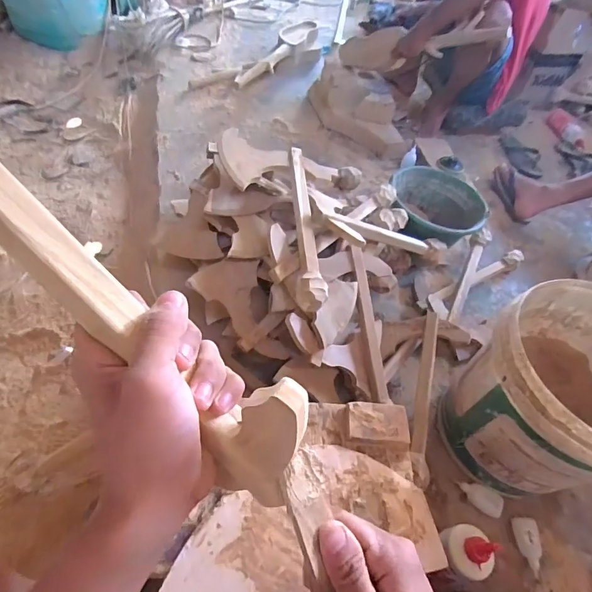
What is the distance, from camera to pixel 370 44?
1.330 meters

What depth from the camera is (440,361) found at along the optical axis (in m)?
0.947

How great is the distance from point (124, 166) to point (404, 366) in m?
1.085

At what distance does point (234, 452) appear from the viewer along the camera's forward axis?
9.42 inches

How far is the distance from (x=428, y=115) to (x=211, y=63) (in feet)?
2.983

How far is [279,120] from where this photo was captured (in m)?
1.449

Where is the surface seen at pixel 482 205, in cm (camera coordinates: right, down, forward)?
(48.8, -23.6, 103.0)

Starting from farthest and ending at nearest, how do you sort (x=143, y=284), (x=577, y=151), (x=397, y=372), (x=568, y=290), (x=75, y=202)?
(x=577, y=151)
(x=75, y=202)
(x=143, y=284)
(x=397, y=372)
(x=568, y=290)

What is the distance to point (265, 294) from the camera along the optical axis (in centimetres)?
84.5

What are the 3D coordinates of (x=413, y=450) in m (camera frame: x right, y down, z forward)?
(0.222, 0.293, 0.742)

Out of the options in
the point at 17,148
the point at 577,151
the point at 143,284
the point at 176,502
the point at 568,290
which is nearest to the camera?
the point at 176,502

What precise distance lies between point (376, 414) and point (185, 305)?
451 mm

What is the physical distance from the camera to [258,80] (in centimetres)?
154.1

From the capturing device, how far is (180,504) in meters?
0.216

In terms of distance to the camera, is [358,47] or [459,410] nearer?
[459,410]

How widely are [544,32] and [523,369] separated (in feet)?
4.894

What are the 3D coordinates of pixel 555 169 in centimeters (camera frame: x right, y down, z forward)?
(92.9, -45.2, 140.8)

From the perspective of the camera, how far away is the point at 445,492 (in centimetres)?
73.7

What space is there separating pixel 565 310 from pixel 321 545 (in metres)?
0.677

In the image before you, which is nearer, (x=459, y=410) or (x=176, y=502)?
(x=176, y=502)

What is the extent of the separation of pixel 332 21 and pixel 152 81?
94.3 centimetres

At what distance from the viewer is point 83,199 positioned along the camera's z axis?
119.3 centimetres
